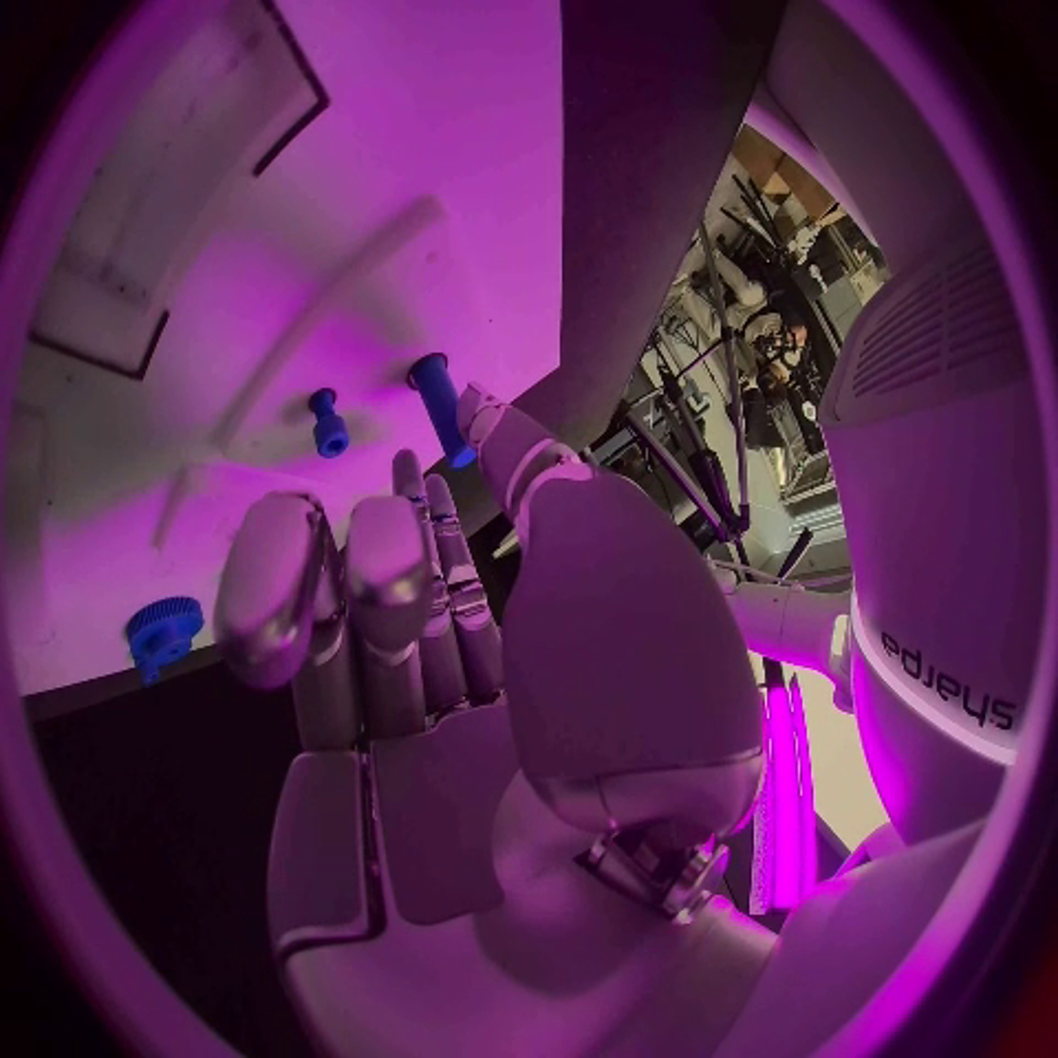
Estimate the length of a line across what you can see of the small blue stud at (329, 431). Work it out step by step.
Physical span ≈ 2.4 cm
Opposite edges: (323, 388), (333, 458)
Apparent span = √((333 - 323)² + (458 - 388)²) = 71 px
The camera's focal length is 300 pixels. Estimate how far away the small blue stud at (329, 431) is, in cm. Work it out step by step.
Distance = focal length × physical span / apparent span = 300 × 2.4 / 71 = 10.1 cm
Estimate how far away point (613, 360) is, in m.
0.299
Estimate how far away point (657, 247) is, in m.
0.161
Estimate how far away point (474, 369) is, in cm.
16.2
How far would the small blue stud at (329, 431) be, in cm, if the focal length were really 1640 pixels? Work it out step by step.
Distance = focal length × physical span / apparent span = 1640 × 2.4 / 71 = 55.4 cm
